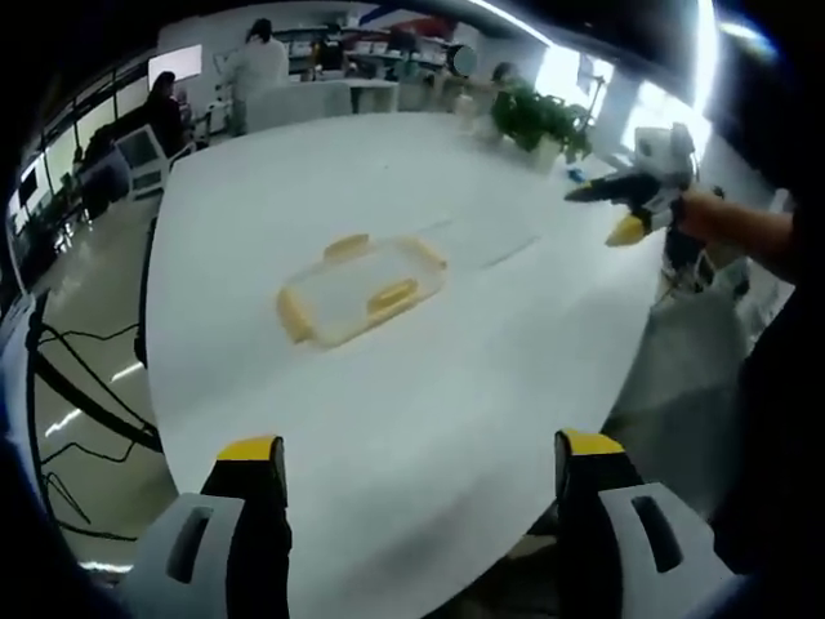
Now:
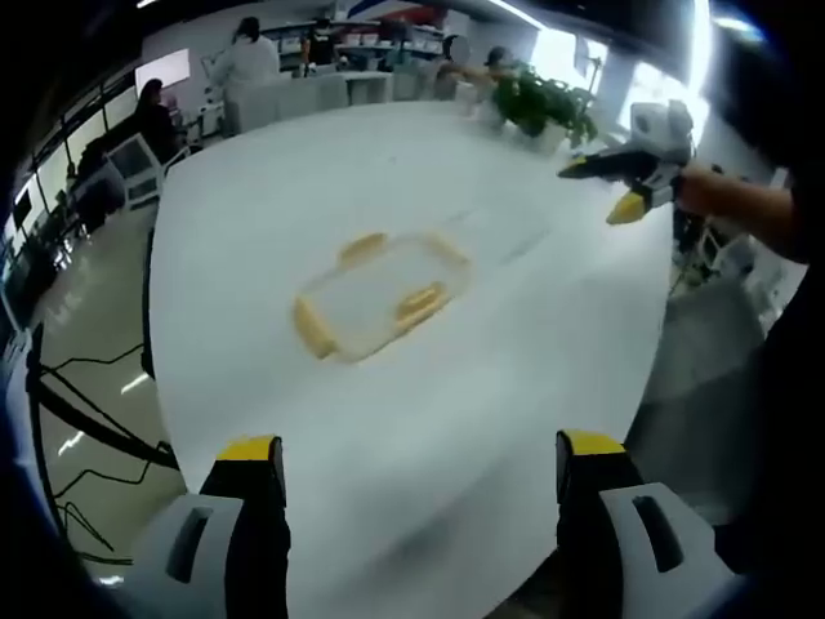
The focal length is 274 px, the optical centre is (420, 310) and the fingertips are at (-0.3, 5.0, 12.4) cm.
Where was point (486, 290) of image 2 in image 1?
[461, 292]
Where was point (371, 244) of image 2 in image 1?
[356, 244]
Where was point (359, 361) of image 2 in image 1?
[332, 348]
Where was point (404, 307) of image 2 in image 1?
[376, 301]
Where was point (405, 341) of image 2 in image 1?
[378, 332]
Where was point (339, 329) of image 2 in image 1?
[318, 318]
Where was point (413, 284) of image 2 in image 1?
[389, 281]
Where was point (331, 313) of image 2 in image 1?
[312, 304]
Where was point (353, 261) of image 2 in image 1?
[338, 258]
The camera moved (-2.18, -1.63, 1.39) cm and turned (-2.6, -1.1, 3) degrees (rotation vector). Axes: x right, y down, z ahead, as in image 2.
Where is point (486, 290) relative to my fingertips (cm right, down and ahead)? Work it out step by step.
In image 1: (461, 292)
Lens distortion: small
Without the rotation = (461, 292) rotated by (2.6, 1.1, -3) degrees = (465, 277)
Shift in x = 465 - 486 = -21 px
Pixels from centre = 465 - 420 = 45 px
Depth = (focal length · move right - pixels from centre · move ahead) / shift = (274 · (-2.18) - 45 · 1.39) / (-21) = (-597.32 - 62.55) / (-21) = -659.87 / (-21) = 31.4 cm
Right of the camera = (x - centre x) · depth / focal length = (486 - 420) · 31.4 / 274 = 7.6 cm
Down from the camera = (y - centre y) · depth / focal length = (290 - 310) · 31.4 / 274 = -2.3 cm
Offset = (right, down, depth) - fingertips = (7.6, -2.3, 31.4) - (-0.3, 5.0, 12.4) = (7.9, -7.3, 19.0) cm
Between the fingers? no
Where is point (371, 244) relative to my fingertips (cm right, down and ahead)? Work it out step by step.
In image 1: (356, 244)
Lens distortion: too large to triangulate
Depth ≈ 30.3 cm
Right of the camera ≈ -5.5 cm
Down from the camera ≈ -7.5 cm
Offset = (right, down, depth) - fingertips = (-5.5, -7.5, 30.3) - (-0.3, 5.0, 12.4) = (-5.2, -12.5, 17.9) cm
Between the fingers? no
